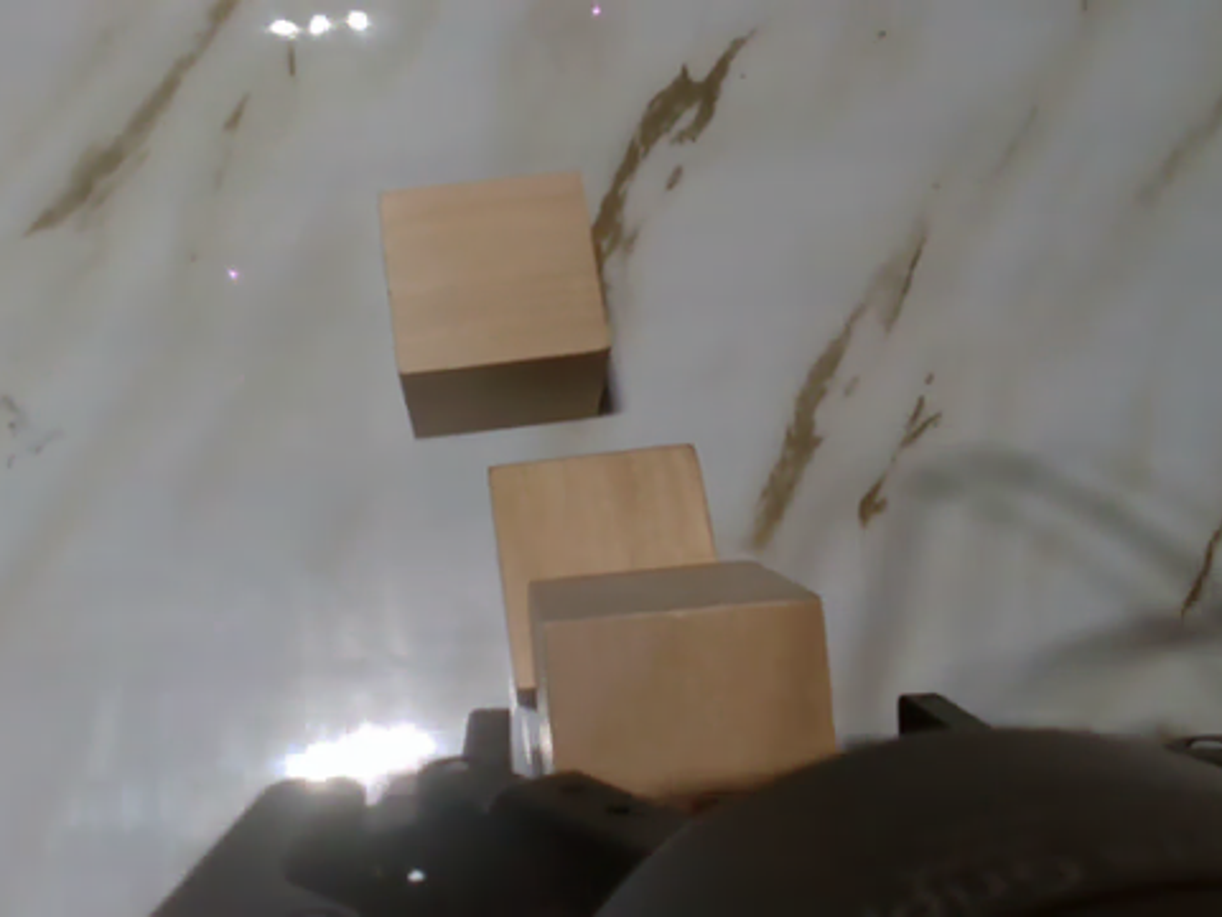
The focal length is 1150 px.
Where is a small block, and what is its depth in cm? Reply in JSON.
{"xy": [683, 650], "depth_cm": 19.9}
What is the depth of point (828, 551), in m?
0.303
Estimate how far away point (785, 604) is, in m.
0.199
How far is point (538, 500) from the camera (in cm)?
25.6
